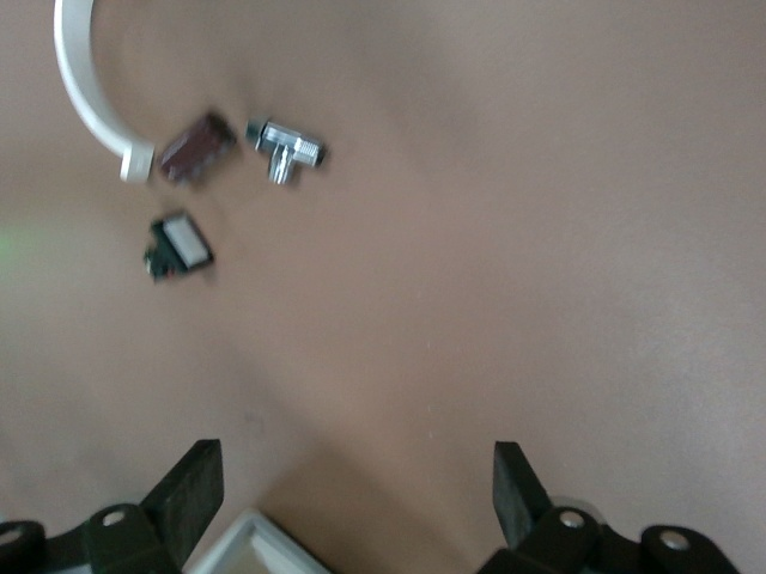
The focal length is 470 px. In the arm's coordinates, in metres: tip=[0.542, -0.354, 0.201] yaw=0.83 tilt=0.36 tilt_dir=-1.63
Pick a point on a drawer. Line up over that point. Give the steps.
Drawer: pixel (254, 542)
Spot straight below the gripper: (448, 292)
Gap right in the image ≈ -0.186 m
Gap up in the image ≈ -0.271 m
Image right, in the arm's axes = (cos(yaw), sin(yaw)) = (cos(0.83), sin(0.83)) = (0.675, 0.738)
Image up, in the arm's axes = (-sin(yaw), cos(yaw)) = (-0.738, 0.675)
Move = gap right · image right + gap up · image up = -0.186 · (0.675, 0.738) + (-0.271) · (-0.738, 0.675) = (0.074, -0.320) m
New position = tip + move = (0.542, -0.354) + (0.074, -0.320) = (0.616, -0.674) m
Length of the move = √(0.074² + (-0.320)²) = 0.328 m
Lined up already (within 0.02 m)? 0.328 ≥ 0.02, so no
